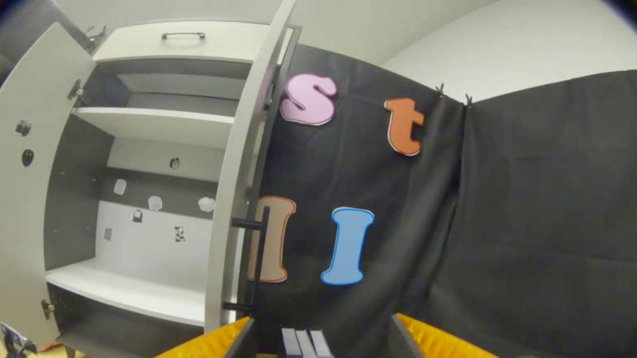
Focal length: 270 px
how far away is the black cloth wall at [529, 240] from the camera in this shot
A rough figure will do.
0.58 meters
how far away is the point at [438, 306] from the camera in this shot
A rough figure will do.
0.82 meters
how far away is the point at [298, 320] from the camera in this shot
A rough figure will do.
0.82 meters
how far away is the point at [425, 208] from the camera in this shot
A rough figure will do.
0.90 meters
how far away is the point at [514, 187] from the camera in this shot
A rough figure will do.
0.69 meters
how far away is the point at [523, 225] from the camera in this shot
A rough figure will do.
0.61 meters
